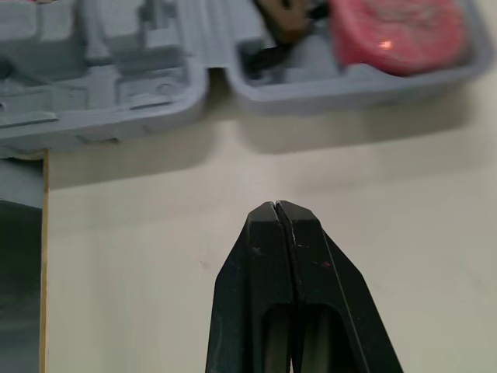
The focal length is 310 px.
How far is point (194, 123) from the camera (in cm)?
13.2
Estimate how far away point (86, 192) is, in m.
0.122
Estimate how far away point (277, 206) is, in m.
0.089
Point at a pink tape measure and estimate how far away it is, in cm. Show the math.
Location: (404, 38)
Edges: (334, 38), (466, 38)
Size in pixels = 466 - 334 = 132 px
Physical size: about 5.5 cm
Depth = focal length * physical size / size in pixels = 310 * 5.5 / 132 = 12.9 cm
